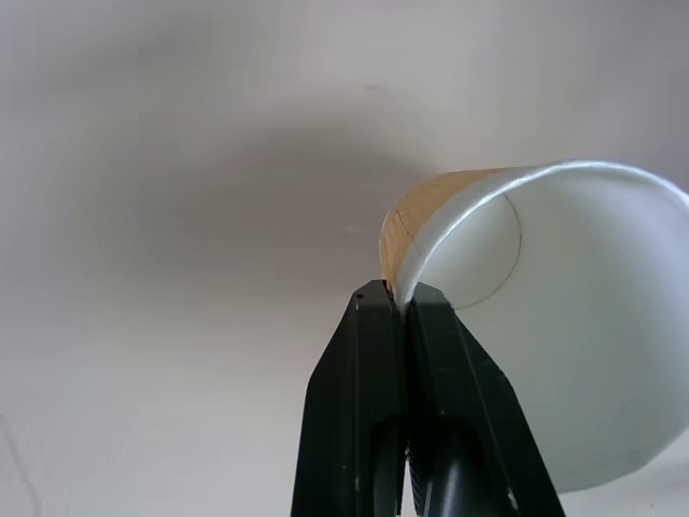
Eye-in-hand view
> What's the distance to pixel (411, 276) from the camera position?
8.2 cm.
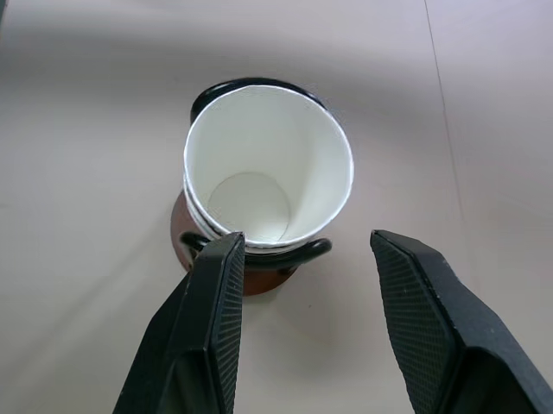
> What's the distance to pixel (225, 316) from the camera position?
6.6 cm.
